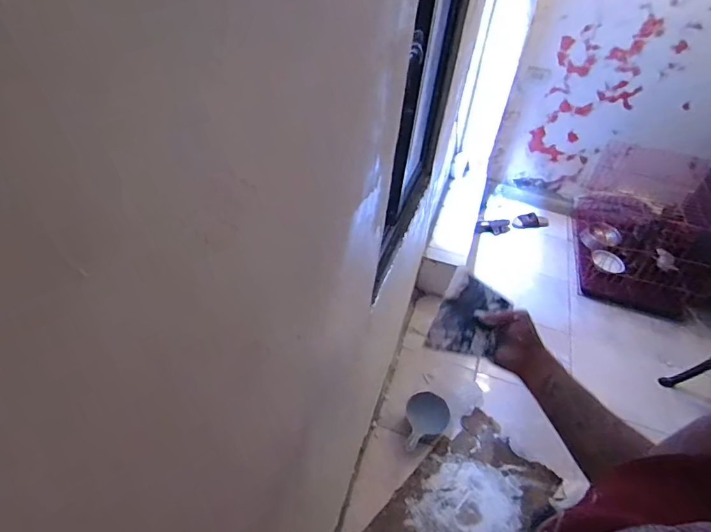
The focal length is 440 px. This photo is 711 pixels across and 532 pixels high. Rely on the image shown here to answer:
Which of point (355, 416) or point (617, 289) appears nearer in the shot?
point (355, 416)

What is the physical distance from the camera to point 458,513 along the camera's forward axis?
150.2 centimetres

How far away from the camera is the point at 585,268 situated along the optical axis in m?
2.453

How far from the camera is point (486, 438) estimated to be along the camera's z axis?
67.25 inches

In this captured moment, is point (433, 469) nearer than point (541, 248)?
Yes

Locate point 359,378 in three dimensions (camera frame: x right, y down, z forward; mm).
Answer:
(14, 443, 1726)

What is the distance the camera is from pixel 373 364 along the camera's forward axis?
5.947ft

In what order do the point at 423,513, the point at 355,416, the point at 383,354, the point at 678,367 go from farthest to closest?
the point at 678,367 > the point at 383,354 > the point at 355,416 > the point at 423,513

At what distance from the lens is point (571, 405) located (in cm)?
54.6

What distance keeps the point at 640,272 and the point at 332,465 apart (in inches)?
76.82

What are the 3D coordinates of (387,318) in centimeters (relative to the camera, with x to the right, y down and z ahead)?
(14.1, 23.4, 195.4)

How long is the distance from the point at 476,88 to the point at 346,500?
2.254 metres

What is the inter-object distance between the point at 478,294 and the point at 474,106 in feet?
7.481

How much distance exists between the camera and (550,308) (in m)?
2.406

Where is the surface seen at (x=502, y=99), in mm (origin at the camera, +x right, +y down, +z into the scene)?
(895, -1011, 2657)

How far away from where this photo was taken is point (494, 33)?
2355mm

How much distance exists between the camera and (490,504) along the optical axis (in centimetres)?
152.6

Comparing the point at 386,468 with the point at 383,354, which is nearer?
the point at 386,468

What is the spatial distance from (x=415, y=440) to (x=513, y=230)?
5.420ft

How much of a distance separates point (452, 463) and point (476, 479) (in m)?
0.095

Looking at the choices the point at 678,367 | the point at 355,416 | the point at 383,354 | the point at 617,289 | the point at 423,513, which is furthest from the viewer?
the point at 617,289

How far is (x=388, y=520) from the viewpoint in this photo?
1455 mm

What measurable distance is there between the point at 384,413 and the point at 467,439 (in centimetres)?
33.6
